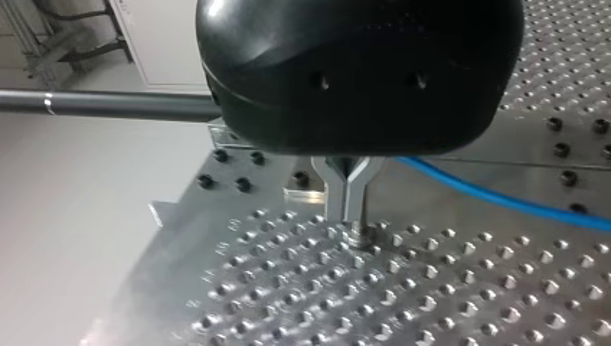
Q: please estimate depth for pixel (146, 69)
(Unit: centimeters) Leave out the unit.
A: 184.5
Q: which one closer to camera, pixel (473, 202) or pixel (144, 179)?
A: pixel (473, 202)
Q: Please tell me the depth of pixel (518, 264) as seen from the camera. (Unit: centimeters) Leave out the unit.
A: 23.8
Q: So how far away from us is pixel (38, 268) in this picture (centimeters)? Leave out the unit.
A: 124.6
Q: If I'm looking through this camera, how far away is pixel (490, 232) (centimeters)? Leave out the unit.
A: 25.7
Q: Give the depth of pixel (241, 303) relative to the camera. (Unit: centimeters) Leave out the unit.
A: 23.9
